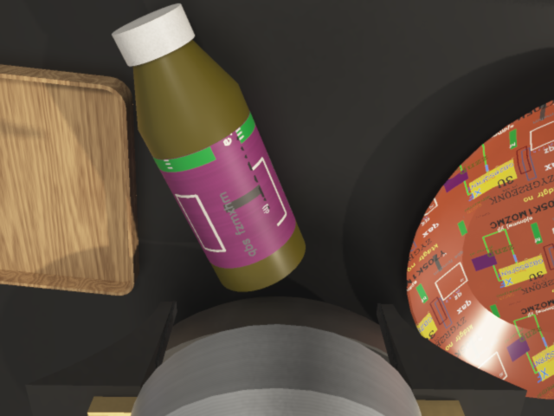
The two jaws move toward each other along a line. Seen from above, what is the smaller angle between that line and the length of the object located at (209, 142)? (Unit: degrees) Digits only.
69

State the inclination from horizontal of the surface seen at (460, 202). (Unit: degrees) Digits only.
31

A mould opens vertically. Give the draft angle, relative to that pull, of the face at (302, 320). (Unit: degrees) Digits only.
2

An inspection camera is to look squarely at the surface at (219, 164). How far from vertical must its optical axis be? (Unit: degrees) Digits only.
21

